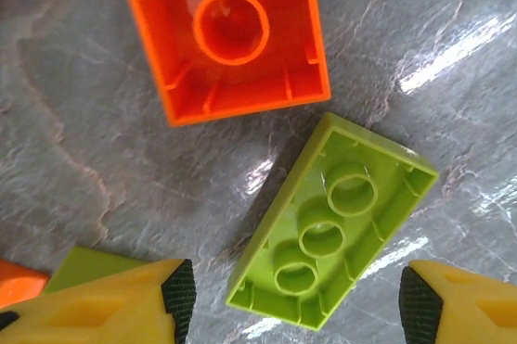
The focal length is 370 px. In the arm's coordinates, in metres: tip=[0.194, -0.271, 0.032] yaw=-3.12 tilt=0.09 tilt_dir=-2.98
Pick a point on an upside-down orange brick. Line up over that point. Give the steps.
Upside-down orange brick: at (226, 9)
Where the gripper would land: (294, 249)
Error right in the picture ≈ -0.013 m
Error up in the picture ≈ 0.064 m
Picture right, in the arm's axes = (cos(yaw), sin(yaw)) = (cos(-3.12), sin(-3.12)) = (-1.000, -0.022)
Picture up, in the arm's axes = (-sin(yaw), cos(yaw)) = (0.022, -1.000)
Move = error right × picture right + error up × picture up = -0.013 × (-1.000, -0.022) + 0.064 × (0.022, -1.000) = (0.014, -0.064) m
New position = tip + move = (0.194, -0.271) + (0.014, -0.064) = (0.208, -0.335) m
Length of the move = √(0.014² + (-0.064)²) = 0.066 m
Lined up before the move (within 0.02 m)? 0.066 ≥ 0.02, so no
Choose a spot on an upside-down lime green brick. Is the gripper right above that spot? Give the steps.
Upside-down lime green brick: at (329, 223)
Where the gripper would land: (294, 249)
Error right in the picture ≈ 0.009 m
Error up in the picture ≈ 0.010 m
Picture right, in the arm's axes = (cos(yaw), sin(yaw)) = (cos(-3.12), sin(-3.12)) = (-1.000, -0.022)
Picture up, in the arm's axes = (-sin(yaw), cos(yaw)) = (0.022, -1.000)
Move = error right × picture right + error up × picture up = 0.009 × (-1.000, -0.022) + 0.010 × (0.022, -1.000) = (-0.009, -0.010) m
New position = tip + move = (0.194, -0.271) + (-0.009, -0.010) = (0.185, -0.281) m
Length of the move = √((-0.009)² + (-0.010)²) = 0.013 m
Lined up (within 0.02 m)? 0.013 < 0.02, so yes
